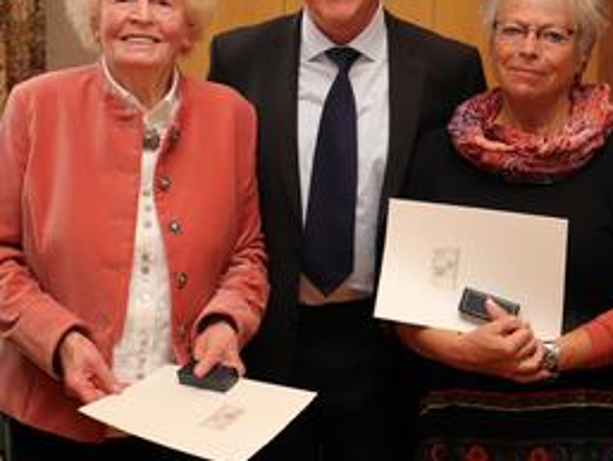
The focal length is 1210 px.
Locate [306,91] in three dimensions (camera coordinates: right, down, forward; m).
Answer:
(0.00, -0.27, 2.34)

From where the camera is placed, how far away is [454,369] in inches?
83.7

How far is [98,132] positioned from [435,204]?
1.93 feet

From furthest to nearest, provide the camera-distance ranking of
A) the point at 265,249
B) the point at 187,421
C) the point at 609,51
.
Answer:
the point at 609,51
the point at 265,249
the point at 187,421

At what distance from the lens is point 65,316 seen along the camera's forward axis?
1.98 meters

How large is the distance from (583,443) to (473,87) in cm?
75

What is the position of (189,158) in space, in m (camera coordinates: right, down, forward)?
(-0.20, -0.12, 2.10)

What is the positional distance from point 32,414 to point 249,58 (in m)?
0.81

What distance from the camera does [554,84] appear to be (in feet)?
6.82

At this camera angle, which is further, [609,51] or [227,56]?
[609,51]

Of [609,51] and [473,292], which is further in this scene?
[609,51]

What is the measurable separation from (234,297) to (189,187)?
8.1 inches

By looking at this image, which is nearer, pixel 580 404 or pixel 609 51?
pixel 580 404

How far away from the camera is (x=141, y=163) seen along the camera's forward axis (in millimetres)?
2072

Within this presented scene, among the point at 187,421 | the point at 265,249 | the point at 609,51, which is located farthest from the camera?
the point at 609,51

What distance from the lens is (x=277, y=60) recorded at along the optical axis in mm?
2347

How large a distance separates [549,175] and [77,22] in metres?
0.89

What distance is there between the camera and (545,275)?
197 cm

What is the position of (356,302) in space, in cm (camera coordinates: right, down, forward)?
(9, 13, 226)

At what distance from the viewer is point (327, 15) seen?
2302 millimetres

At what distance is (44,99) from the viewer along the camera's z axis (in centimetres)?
210

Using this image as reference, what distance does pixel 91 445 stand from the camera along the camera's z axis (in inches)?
81.5

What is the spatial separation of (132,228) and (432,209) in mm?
506
